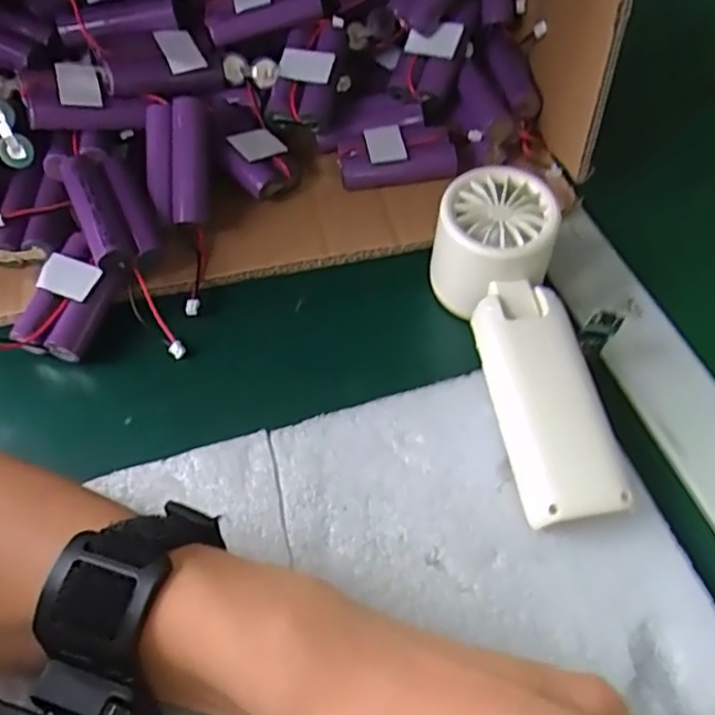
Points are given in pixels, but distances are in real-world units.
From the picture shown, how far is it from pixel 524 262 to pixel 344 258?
105 millimetres

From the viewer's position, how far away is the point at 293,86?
1.282 ft

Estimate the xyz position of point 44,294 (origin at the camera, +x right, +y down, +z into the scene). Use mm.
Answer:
(-155, -31, 341)

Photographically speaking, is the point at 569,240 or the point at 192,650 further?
the point at 569,240

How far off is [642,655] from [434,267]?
19.0 centimetres

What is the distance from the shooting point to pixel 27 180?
0.386 metres

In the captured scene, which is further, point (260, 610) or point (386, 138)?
point (386, 138)

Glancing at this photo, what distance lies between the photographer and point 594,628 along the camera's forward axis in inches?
9.91

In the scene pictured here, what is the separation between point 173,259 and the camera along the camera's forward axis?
0.365 meters

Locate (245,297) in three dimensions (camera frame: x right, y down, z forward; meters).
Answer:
(-0.060, -0.032, 0.366)

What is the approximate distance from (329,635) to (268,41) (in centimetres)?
33.4

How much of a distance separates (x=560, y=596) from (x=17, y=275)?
0.314 metres

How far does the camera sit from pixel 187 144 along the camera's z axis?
37.8 centimetres

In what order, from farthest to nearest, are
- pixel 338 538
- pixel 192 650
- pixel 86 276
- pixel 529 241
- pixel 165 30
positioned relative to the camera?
pixel 165 30
pixel 86 276
pixel 529 241
pixel 338 538
pixel 192 650

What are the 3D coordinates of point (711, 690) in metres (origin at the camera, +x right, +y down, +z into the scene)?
(0.122, 0.114, 0.237)

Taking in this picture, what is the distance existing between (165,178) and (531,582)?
0.929ft

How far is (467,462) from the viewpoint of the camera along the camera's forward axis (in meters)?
0.289

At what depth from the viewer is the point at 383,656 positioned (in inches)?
7.48

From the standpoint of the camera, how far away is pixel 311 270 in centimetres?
37.3

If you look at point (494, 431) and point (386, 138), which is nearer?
point (494, 431)

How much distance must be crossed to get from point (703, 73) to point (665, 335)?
20.88 inches

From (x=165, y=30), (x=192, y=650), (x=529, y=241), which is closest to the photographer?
(x=192, y=650)

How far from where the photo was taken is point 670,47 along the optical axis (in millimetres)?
715
